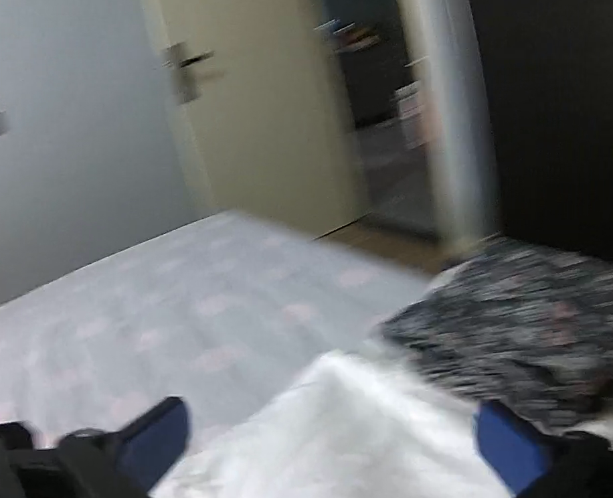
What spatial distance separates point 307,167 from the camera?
230.7 centimetres

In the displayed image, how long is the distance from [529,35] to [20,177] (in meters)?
1.930

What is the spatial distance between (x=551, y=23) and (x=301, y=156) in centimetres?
130.9

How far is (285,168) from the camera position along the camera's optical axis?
2239 millimetres

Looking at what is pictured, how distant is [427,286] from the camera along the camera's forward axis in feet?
2.447

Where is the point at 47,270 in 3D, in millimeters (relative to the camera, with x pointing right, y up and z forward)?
(-1080, -73, 1863)

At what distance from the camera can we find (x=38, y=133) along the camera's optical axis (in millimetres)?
1772

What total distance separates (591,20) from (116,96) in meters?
1.745

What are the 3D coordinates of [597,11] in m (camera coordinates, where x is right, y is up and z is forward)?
(0.784, 0.671, 1.075)

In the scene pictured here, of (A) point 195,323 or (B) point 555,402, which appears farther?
(A) point 195,323

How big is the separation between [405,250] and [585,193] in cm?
82.8

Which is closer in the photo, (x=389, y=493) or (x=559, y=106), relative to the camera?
(x=389, y=493)

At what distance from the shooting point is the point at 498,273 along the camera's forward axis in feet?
1.540

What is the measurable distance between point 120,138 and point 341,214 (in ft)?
3.704

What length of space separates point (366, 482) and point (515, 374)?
0.136 meters

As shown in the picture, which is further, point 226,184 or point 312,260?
point 226,184

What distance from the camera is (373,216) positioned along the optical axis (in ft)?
8.162

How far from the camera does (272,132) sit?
2.172 meters

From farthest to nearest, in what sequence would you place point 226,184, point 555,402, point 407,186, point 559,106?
point 407,186 > point 226,184 > point 559,106 > point 555,402

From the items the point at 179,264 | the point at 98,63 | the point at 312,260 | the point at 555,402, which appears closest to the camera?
the point at 555,402

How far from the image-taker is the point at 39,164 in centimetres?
179.3

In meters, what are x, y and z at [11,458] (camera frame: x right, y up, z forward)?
(-0.057, -0.038, 0.075)

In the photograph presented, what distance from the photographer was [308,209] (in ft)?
7.677
